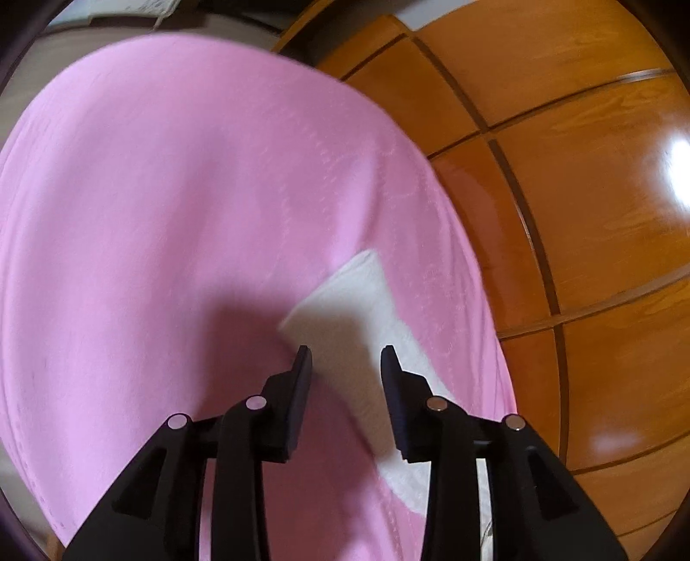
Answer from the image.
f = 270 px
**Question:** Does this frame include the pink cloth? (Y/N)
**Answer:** Y.

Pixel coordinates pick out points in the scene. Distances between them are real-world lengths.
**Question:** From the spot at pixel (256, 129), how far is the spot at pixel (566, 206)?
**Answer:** 507 mm.

